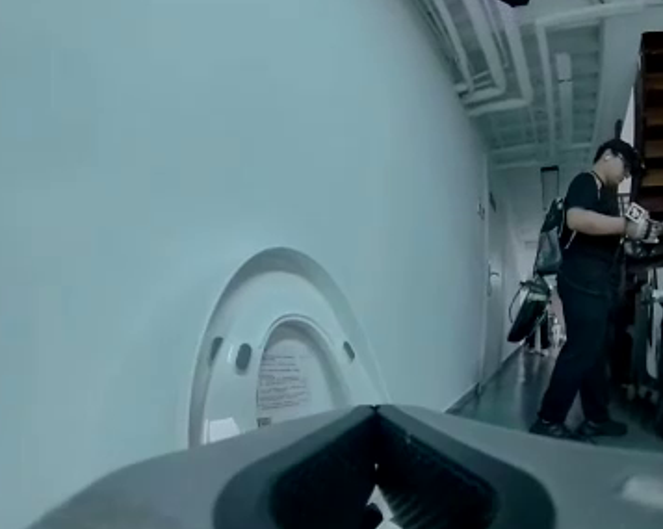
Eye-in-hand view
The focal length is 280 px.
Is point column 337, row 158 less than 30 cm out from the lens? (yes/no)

no

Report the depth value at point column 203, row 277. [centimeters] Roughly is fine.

45

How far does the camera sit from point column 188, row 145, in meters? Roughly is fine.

0.43

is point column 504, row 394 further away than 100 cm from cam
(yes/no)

yes

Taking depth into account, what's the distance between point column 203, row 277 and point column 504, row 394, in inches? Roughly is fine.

94

